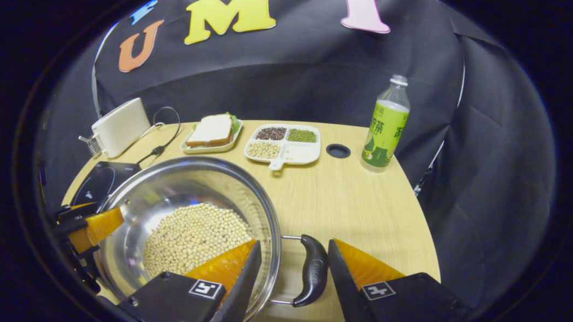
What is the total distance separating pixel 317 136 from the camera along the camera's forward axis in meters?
0.401

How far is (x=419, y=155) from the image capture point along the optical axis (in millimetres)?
607

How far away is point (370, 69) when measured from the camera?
46.5 cm

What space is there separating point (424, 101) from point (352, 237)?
25.31 inches

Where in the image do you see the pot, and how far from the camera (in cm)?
[178, 187], 23.5 cm

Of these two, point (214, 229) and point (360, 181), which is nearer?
point (214, 229)

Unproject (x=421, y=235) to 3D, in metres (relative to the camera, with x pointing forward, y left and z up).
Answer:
(0.185, -0.206, -0.125)

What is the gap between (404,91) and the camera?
21.9cm

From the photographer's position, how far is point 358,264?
0.289 feet

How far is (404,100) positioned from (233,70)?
1.750 ft

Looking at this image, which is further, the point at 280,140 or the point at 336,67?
the point at 336,67

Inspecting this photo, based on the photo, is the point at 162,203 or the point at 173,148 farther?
the point at 173,148

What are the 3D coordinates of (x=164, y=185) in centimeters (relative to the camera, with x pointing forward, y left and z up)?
(22.8, 19.5, -3.8)

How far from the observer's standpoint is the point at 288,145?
37.0 cm

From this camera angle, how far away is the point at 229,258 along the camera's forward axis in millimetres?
102

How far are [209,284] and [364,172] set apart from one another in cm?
31.9

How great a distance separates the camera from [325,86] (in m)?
0.531

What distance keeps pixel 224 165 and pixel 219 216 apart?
0.269ft
